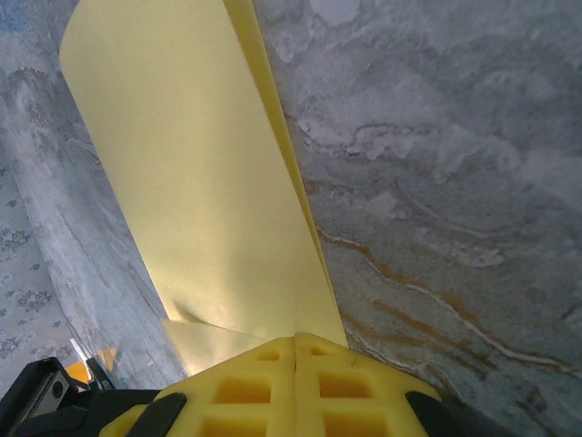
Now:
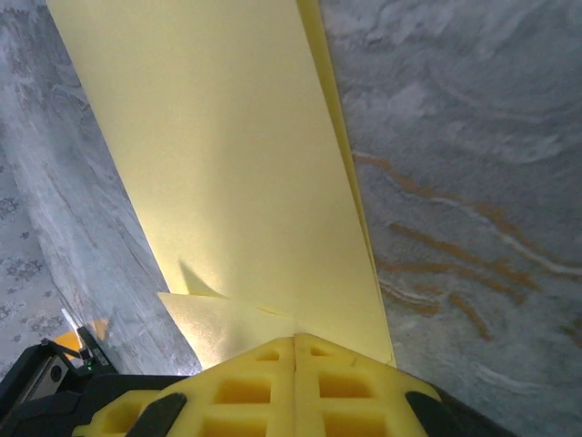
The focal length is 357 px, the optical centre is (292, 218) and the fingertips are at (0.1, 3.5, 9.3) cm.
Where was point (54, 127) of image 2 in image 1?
[68, 174]
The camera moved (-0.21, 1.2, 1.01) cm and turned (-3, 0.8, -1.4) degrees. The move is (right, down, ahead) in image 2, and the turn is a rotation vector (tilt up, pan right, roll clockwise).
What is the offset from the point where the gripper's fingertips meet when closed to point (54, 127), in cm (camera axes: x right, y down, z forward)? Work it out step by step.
Match in image 1: (68, 174)
Lens distortion: small
With the camera's turn undone = (68, 174) rotated by (3, -0.8, 1.4) degrees = (60, 149)
Parallax in y = 149 − 127 = 22 px
Pixels from centre = 149 − 218 = -69 px
Depth = (focal length × move down − pixels from centre × move ahead) / parallax = (357 × 1.2 − (-69) × 1.01) / 22 = (428.4 − (-69.69)) / 22 = 498.09 / 22 = 22.6 cm
Right of the camera ≈ -15.3 cm
Down from the camera ≈ -5.8 cm
Offset = (right, down, depth) − fingertips = (-15.3, -5.8, 22.6) − (0.1, 3.5, 9.3) = (-15.4, -9.3, 13.3) cm
Would closing now pinch that exact spot? no
